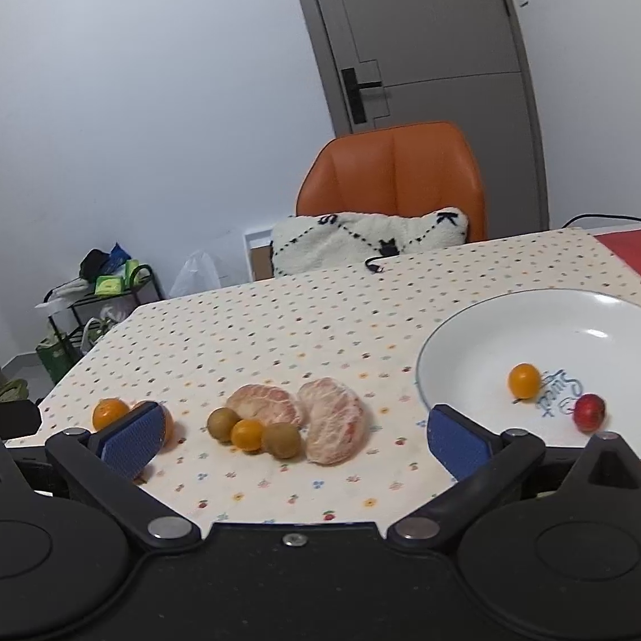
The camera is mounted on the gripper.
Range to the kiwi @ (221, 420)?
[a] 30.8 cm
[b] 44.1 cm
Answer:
a
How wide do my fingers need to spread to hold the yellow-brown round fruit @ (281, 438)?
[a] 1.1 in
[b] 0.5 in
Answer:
a
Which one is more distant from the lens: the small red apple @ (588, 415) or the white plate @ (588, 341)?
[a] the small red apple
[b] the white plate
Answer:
b
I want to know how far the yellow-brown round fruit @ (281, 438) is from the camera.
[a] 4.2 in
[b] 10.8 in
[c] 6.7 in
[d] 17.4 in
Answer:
b
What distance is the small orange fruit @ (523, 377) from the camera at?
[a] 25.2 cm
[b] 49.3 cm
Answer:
a
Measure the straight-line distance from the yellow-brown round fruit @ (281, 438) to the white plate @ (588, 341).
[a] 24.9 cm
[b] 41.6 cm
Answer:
a
